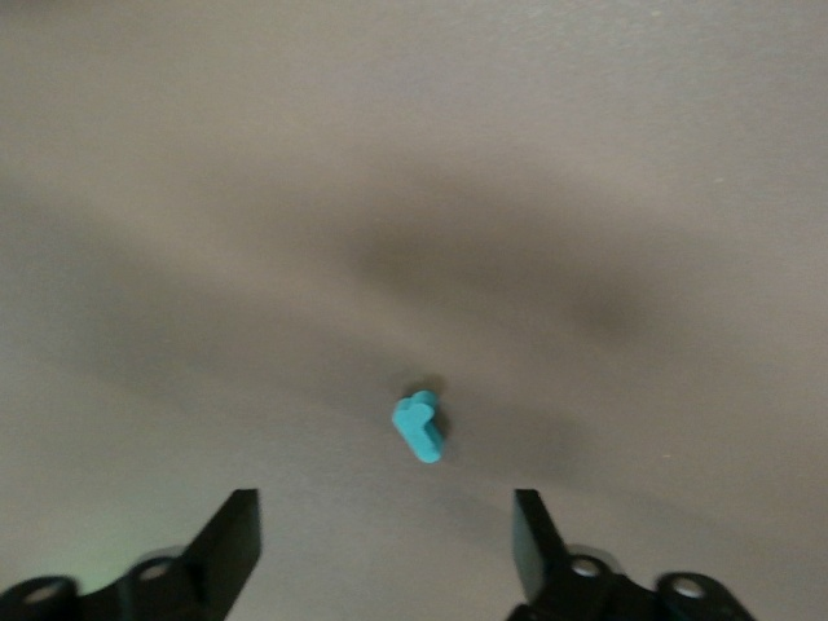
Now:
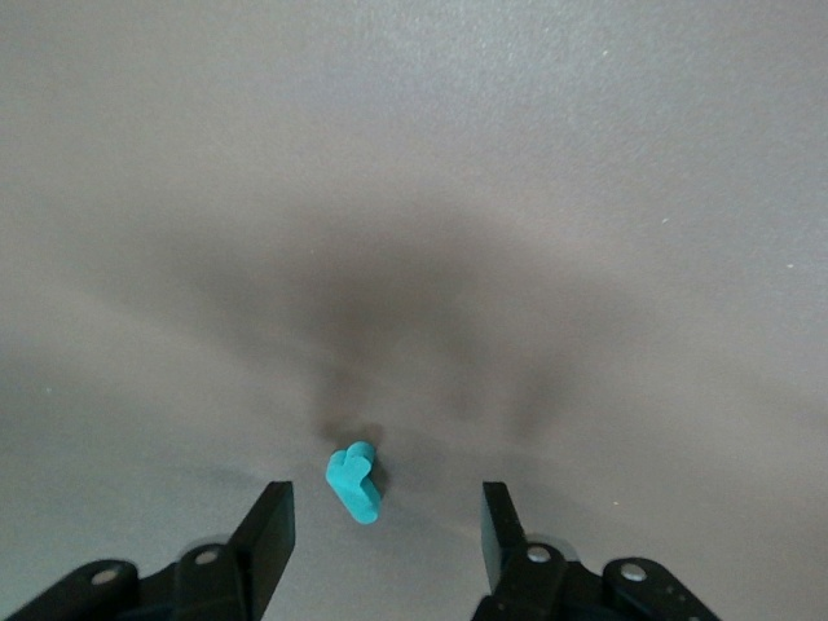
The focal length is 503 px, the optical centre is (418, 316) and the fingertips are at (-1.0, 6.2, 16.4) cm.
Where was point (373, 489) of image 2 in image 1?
[435, 433]
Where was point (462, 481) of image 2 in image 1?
[520, 431]
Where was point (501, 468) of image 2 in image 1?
[559, 422]
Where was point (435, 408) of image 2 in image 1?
[494, 362]
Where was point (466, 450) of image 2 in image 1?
[527, 404]
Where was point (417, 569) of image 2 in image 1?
[477, 506]
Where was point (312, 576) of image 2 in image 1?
[384, 506]
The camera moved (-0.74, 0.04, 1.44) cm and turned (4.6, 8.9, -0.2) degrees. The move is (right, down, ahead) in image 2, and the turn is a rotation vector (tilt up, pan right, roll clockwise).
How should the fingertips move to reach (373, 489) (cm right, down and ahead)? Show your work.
Same point in image 1: (435, 433)
Lens distortion: small
Without the rotation = (435, 433) rotated by (-4.6, -8.9, 0.2) degrees = (356, 477)
Disparity in x = 356 - 373 = -17 px
Pixels from centre = 356 - 418 = -62 px
Depth = (focal length · move right - pixels from centre · move ahead) / disparity = (503 · (-0.74) - (-62) · 1.44) / (-17) = (-372.22 - (-89.28)) / (-17) = -282.94 / (-17) = 16.6 cm
Right of the camera = (x - centre x) · depth / focal length = (373 - 418) · 16.6 / 503 = -1.5 cm
Down from the camera = (y - centre y) · depth / focal length = (489 - 316) · 16.6 / 503 = 5.7 cm
From the fingertips = (right, down, depth) - fingertips = (-1.5, 5.7, 16.6) - (-1.0, 6.2, 16.4) = (-0.5, -0.5, 0.2) cm
Would the fingertips close on that exact spot? yes
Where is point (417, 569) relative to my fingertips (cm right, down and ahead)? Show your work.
Same point in image 1: (477, 506)
Lens distortion: small
Without the rotation = (477, 506) rotated by (-4.6, -8.9, 0.2) degrees = (398, 552)
Disparity in x = 398 - 417 = -19 px
Pixels from centre = 398 - 418 = -20 px
Depth = (focal length · move right - pixels from centre · move ahead) / disparity = (503 · (-0.74) - (-20) · 1.44) / (-19) = (-372.22 - (-28.8)) / (-19) = -343.42 / (-19) = 18.1 cm
Right of the camera = (x - centre x) · depth / focal length = (417 - 418) · 18.1 / 503 = 0.0 cm
Down from the camera = (y - centre y) · depth / focal length = (569 - 316) · 18.1 / 503 = 9.1 cm
From the fingertips = (right, down, depth) - fingertips = (0.0, 9.1, 18.1) - (-1.0, 6.2, 16.4) = (1.0, 2.9, 1.7) cm
Would the fingertips close on that exact spot? no
